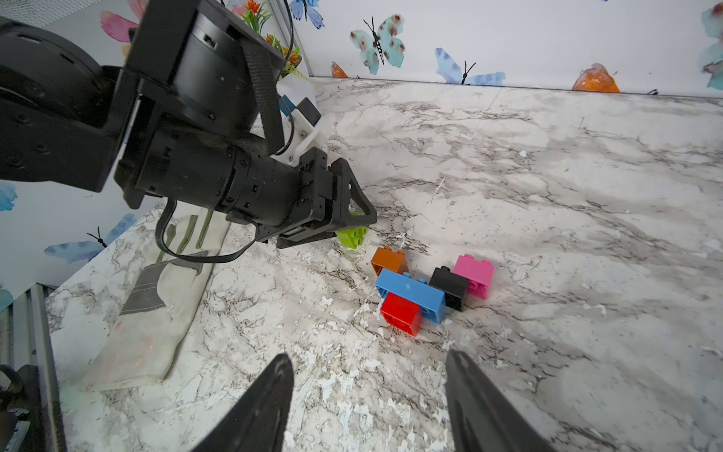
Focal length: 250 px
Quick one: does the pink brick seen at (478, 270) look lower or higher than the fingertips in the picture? In the picture, the pink brick seen at (478, 270) appears higher than the fingertips.
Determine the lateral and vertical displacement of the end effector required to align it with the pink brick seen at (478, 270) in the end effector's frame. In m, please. Shift 0.102 metres right and 0.049 metres down.
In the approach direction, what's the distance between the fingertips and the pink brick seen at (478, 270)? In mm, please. 126 millimetres from the fingertips.
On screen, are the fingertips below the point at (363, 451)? No.
